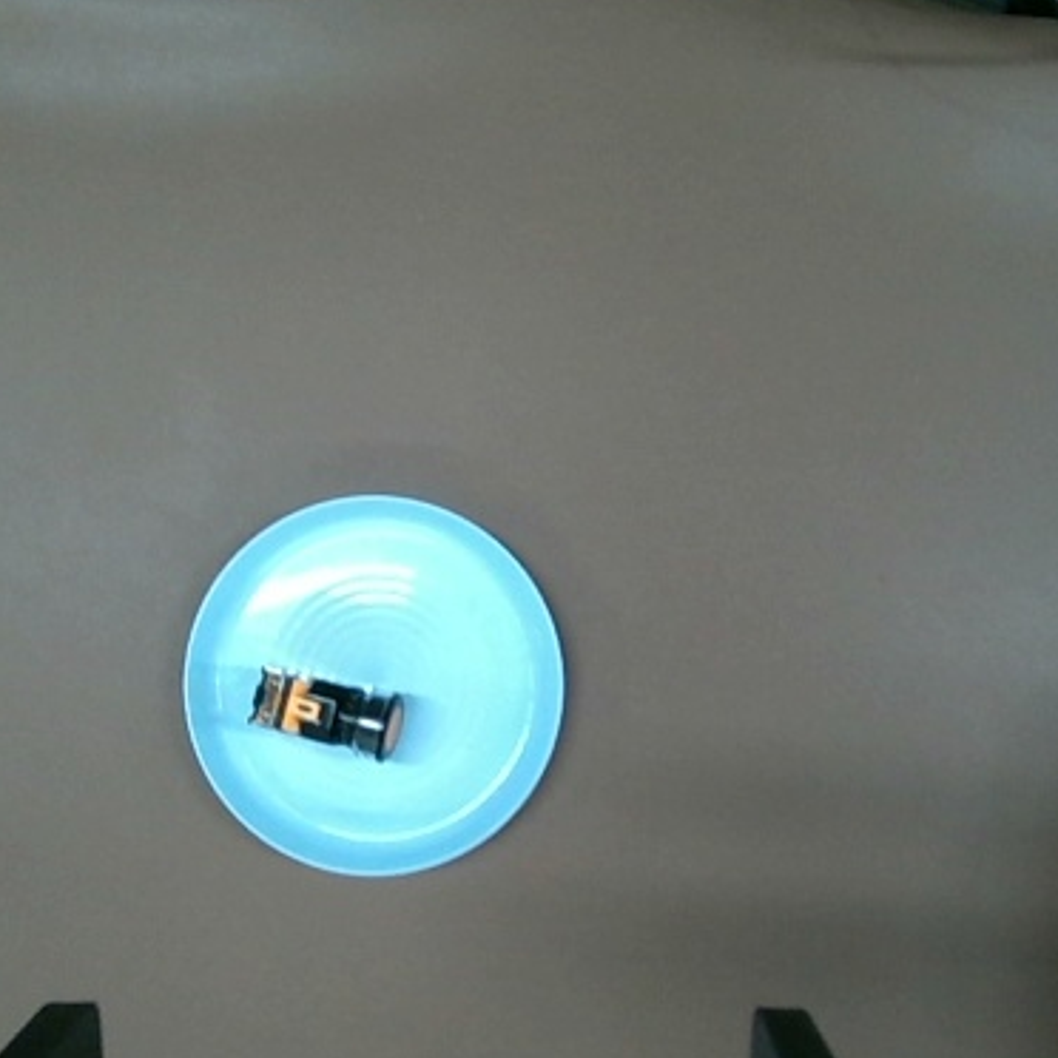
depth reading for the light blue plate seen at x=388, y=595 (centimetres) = 55
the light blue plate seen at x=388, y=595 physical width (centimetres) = 19
